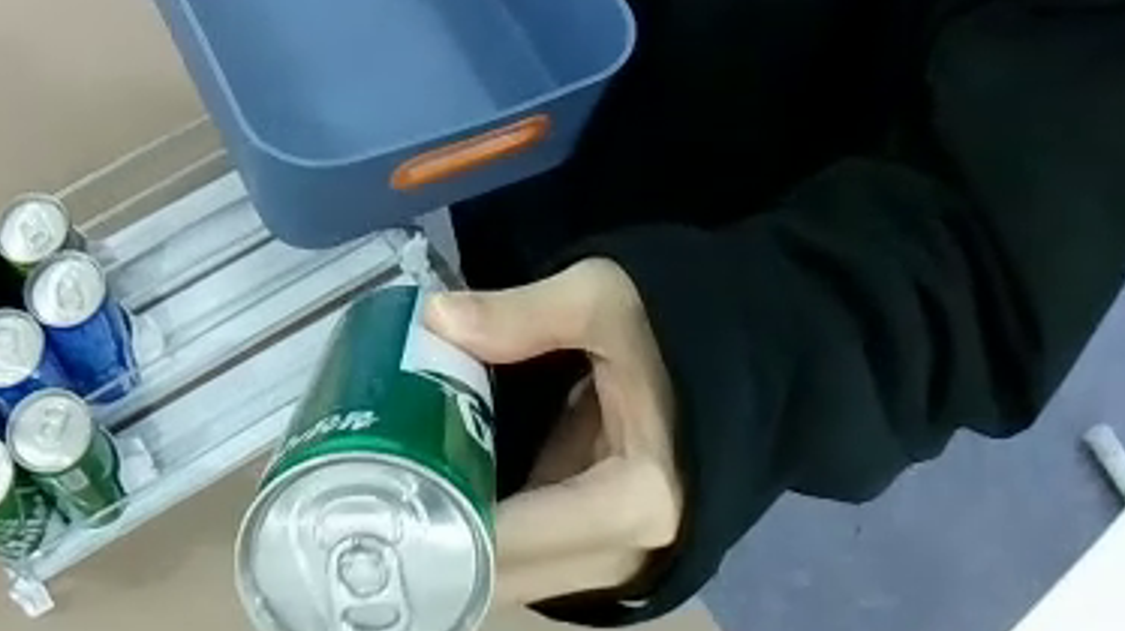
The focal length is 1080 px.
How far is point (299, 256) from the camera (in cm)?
80.7
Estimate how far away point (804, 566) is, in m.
1.68
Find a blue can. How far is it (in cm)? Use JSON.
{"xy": [85, 323], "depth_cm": 63.9}
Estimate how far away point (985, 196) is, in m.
0.45
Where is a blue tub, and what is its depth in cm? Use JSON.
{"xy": [401, 37], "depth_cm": 58.1}
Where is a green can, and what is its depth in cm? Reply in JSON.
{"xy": [67, 455], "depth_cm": 60.0}
